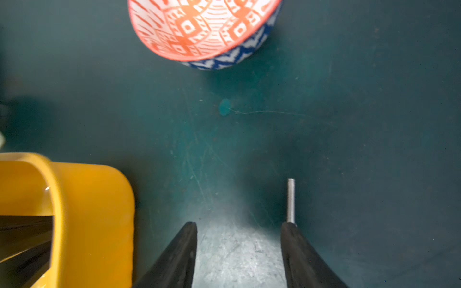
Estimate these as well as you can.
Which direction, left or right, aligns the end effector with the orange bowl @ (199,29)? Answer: Looks like left.
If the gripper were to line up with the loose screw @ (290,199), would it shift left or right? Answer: Going by the photo, right.
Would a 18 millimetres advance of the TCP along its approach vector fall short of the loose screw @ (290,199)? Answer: Yes
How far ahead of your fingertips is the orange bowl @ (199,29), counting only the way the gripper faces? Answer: 11.4 centimetres or so.
